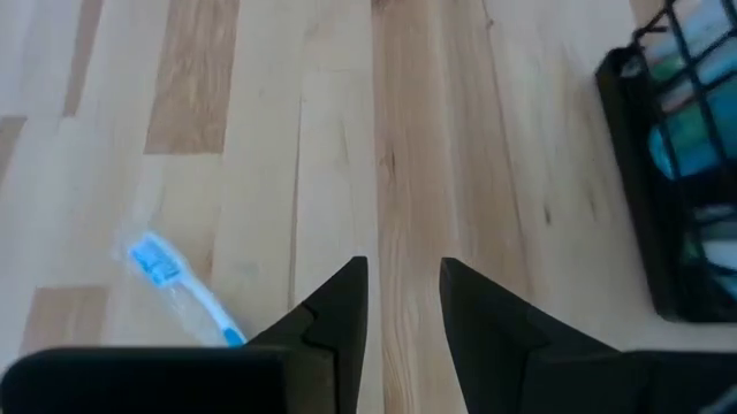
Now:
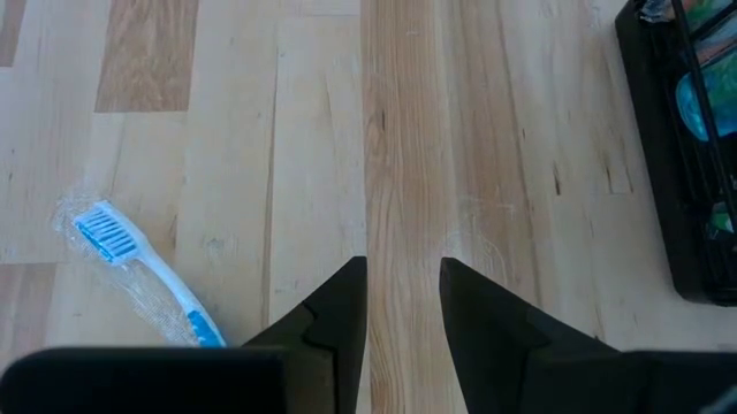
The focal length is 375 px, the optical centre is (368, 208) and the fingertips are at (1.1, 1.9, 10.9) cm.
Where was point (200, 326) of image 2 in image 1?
[234, 340]
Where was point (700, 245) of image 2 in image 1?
[676, 270]
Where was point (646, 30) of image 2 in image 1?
[623, 84]
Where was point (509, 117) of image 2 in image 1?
[504, 159]
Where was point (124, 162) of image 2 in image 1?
[169, 198]
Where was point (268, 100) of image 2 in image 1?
[293, 144]
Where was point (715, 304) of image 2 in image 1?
[691, 324]
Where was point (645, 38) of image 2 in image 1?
[621, 90]
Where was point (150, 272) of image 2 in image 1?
[191, 293]
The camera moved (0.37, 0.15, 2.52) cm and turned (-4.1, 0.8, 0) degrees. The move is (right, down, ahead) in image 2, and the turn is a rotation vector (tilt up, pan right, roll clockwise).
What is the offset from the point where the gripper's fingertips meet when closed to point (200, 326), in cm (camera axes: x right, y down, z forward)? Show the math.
Same point in image 1: (234, 340)
Lens distortion: small
Corrected for the turn = (234, 340) rotated by (4.1, -0.8, 0) degrees = (231, 311)
Disparity in x = 231 - 200 = 31 px
Pixels from centre = 231 - 368 = -137 px
Depth = (focal length × move right - pixels from centre × move ahead) / disparity = (375 × 0.37 - (-137) × 2.52) / 31 = (138.75 - (-345.24)) / 31 = 483.99 / 31 = 15.6 cm
Right of the camera = (x - centre x) × depth / focal length = (200 - 368) × 15.6 / 375 = -7.0 cm
Down from the camera = (y - centre y) × depth / focal length = (326 - 208) × 15.6 / 375 = 4.9 cm
Offset = (right, down, depth) - fingertips = (-7.0, 4.9, 15.6) - (1.1, 1.9, 10.9) = (-8.1, 3.0, 4.7) cm
Would the fingertips close on that exact spot? no
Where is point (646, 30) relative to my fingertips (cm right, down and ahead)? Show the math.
Same point in image 1: (623, 84)
Lens distortion: small
Corrected for the turn = (623, 84) rotated by (4.1, -0.8, 0) degrees = (622, 55)
Disparity in y = 55 - 30 = 25 px
Pixels from centre = 55 - 208 = -153 px
Depth = (focal length × move down - pixels from centre × move ahead) / disparity = (375 × 0.15 - (-153) × 2.52) / 25 = (56.25 - (-385.56)) / 25 = 441.81 / 25 = 17.7 cm
Right of the camera ≈ 13.3 cm
Down from the camera ≈ -8.5 cm
Offset = (right, down, depth) - fingertips = (13.3, -8.5, 17.7) - (1.1, 1.9, 10.9) = (12.2, -10.4, 6.8) cm
Would the fingertips close on that exact spot? no
